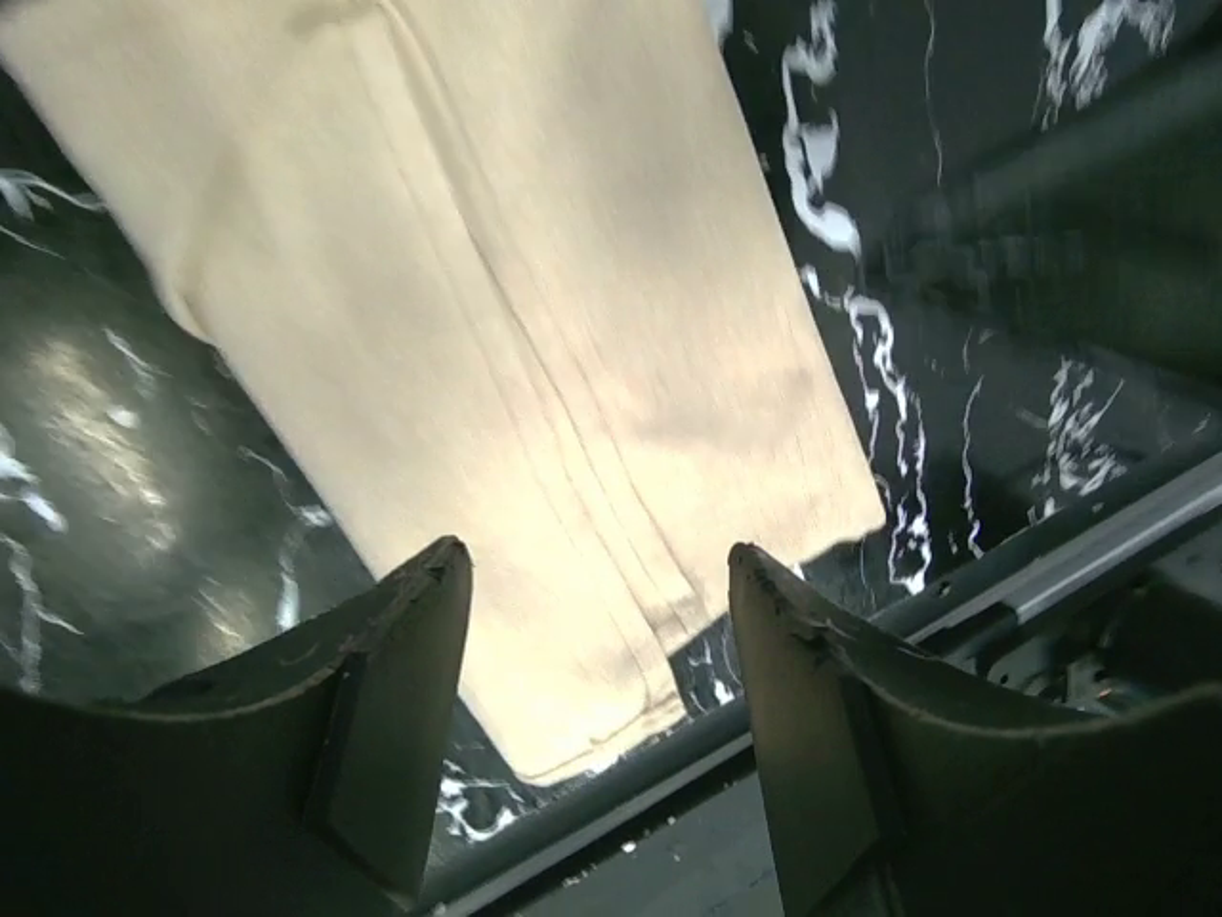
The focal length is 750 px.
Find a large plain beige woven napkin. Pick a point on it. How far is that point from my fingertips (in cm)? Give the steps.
Where the fingertips would meet: at (604, 562), depth ≈ 14.9 cm
Large plain beige woven napkin: at (468, 234), depth ≈ 20.9 cm
Ahead = object depth - fingertip depth = 20.9 - 14.9 = 6.0 cm
Right of the fingertips ≈ -3.9 cm
Down from the fingertips ≈ -8.4 cm
Distance = √(ahead² + right² + down²) = √(6.0² + (-3.9)² + (-8.4)²) = 11.0 cm
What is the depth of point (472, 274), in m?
0.212
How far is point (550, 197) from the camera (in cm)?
21.7
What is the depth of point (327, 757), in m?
0.075
